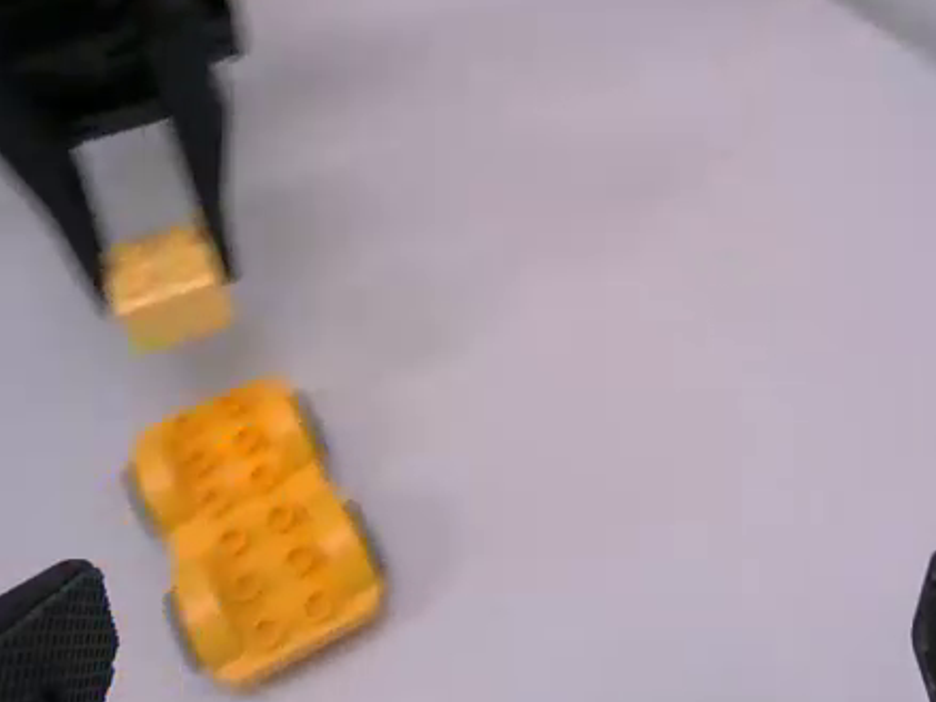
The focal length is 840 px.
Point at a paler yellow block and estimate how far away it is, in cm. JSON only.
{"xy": [165, 280], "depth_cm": 25.2}
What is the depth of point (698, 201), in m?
0.385
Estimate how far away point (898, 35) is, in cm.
49.4
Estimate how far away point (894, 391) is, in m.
0.321
